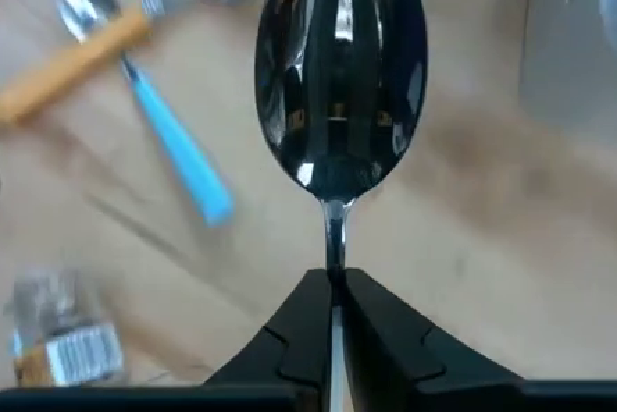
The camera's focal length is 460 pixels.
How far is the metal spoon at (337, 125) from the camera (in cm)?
9.9
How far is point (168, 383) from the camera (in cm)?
20.8
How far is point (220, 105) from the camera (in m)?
0.23
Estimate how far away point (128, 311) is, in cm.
21.5
